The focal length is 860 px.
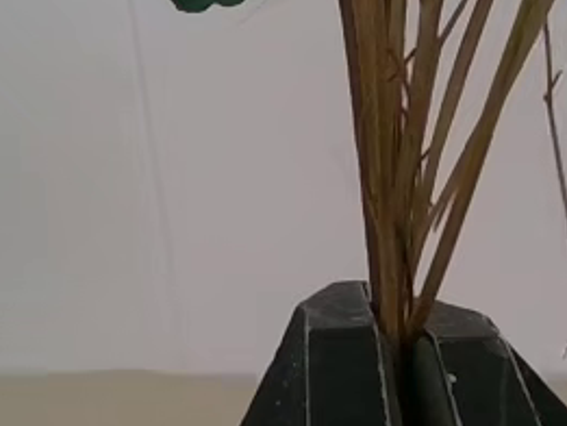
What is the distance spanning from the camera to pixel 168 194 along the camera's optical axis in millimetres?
695

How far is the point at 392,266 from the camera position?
8.6cm

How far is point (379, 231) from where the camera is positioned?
8.8 centimetres

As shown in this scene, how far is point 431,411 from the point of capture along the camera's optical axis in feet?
0.233

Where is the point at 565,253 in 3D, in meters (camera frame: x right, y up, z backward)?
(0.190, -0.027, -0.569)

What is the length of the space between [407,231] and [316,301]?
0.038ft

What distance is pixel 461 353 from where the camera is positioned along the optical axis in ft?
0.248

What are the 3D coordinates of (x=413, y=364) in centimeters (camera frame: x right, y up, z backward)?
(1.2, -1.4, -7.8)

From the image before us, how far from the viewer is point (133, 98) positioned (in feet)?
2.273

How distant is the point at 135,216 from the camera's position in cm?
70.9

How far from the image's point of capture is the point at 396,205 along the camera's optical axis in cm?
8.8

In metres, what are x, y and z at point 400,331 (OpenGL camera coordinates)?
(0.011, -0.012, -0.083)

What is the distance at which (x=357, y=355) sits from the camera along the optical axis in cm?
7.5
